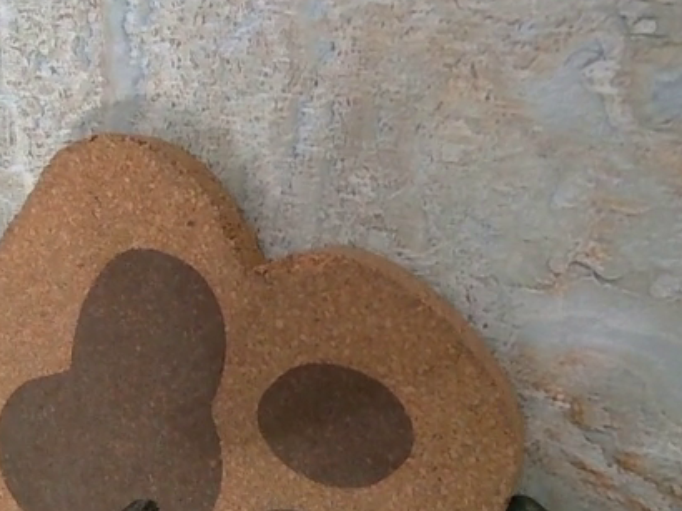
Is the camera more than 26 centimetres away from the paw coaster located at column 228, row 426? Yes or no?
No.

Tell me the distance from the viewpoint to point column 195, row 50. Give it in centimeters. Tell me briefly.
Somewhere near 10.5 centimetres.

What distance is point column 325, row 207 from the camera at? Give it in centimeters. Tell me briefly.
I'd estimate 10.0 centimetres.

How far from the camera would you say point column 102, row 54 is? Give it in centimeters. Tell me briefly.
It's 11.2 centimetres away.

Give the depth of point column 355, row 480 relative to the camera. Give it in centimeters. Tell me briefly.
It's about 9.7 centimetres away.

Depth estimate for point column 627, row 475, please. Give it in centimeters. Tell me briefly.
Maybe 8.8 centimetres.

How far into the scene is point column 434, row 463, counting from the camera? Give it in centimeters. Tell me briefly.
Roughly 9.2 centimetres.

does point column 167, row 165 sit further than 6.3 centimetres away from the lens
Yes or no?
Yes.

